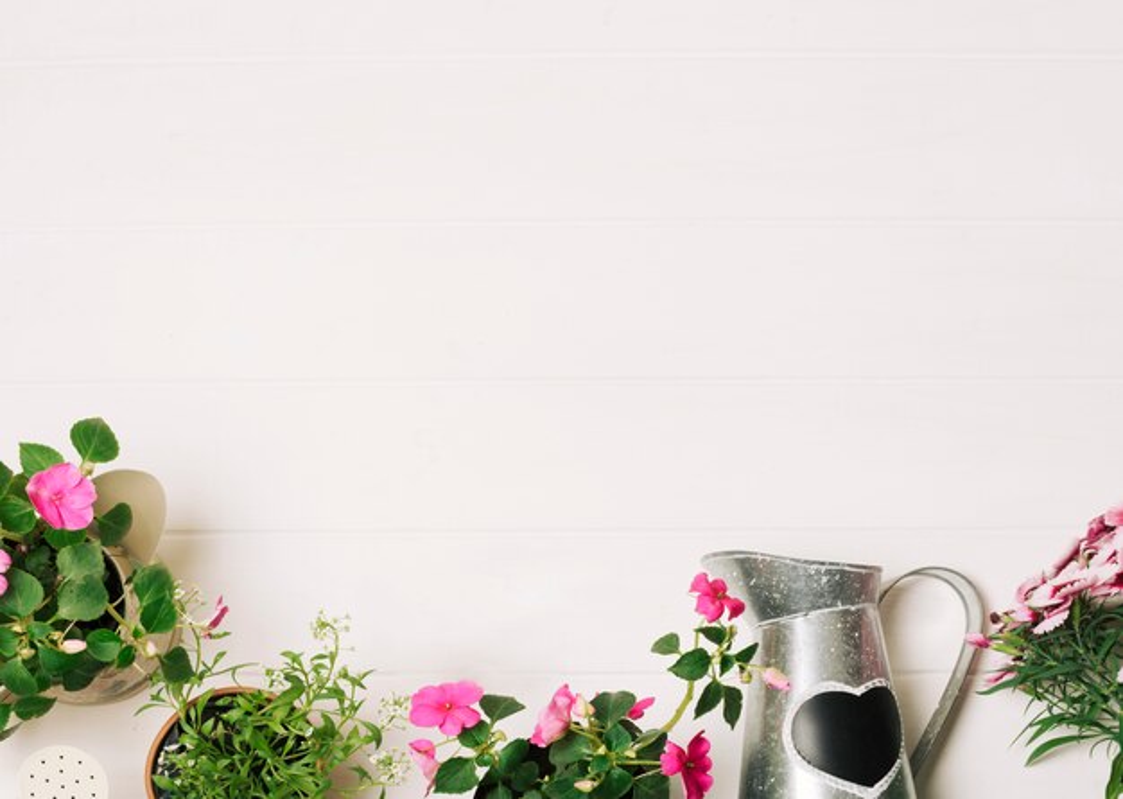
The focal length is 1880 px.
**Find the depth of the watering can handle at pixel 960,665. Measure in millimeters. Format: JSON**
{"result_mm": 1106}

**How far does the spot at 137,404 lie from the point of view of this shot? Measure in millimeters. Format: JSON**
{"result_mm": 1158}

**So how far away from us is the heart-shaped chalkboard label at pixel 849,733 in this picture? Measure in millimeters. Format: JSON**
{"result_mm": 1022}

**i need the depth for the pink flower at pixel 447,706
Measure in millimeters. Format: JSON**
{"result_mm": 1039}

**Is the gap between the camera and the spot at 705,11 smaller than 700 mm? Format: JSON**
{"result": false}

